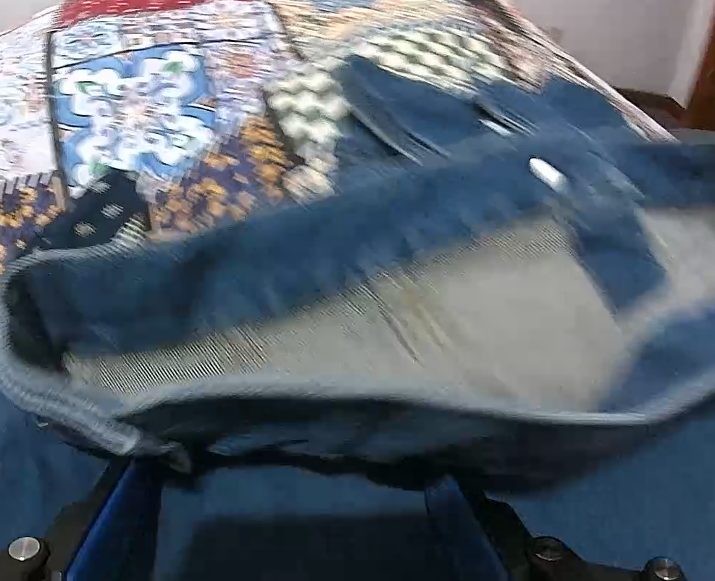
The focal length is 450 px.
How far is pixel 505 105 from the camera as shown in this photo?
0.710ft

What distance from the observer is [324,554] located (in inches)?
3.76

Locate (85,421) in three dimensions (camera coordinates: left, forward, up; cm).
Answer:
(5.8, 8.0, -2.7)

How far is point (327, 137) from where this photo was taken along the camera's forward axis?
0.879 feet

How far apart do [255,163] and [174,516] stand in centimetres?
23.6

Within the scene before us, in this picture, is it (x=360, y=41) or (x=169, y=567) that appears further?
(x=360, y=41)

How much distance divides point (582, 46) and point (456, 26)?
1.520 metres

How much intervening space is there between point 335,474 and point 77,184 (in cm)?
30.2

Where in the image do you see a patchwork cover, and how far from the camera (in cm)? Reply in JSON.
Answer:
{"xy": [155, 94], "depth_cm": 32.1}

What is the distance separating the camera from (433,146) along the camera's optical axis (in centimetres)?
18.3

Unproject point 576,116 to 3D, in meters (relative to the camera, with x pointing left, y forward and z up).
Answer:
(-0.131, 0.227, 0.104)

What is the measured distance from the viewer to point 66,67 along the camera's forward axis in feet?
0.945

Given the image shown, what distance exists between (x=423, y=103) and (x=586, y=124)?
0.341ft

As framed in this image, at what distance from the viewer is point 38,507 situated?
3.41 inches

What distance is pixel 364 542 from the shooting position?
0.099m

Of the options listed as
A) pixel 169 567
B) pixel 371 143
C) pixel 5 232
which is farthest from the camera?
pixel 5 232

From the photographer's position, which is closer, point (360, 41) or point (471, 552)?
point (471, 552)

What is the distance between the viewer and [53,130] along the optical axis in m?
0.279
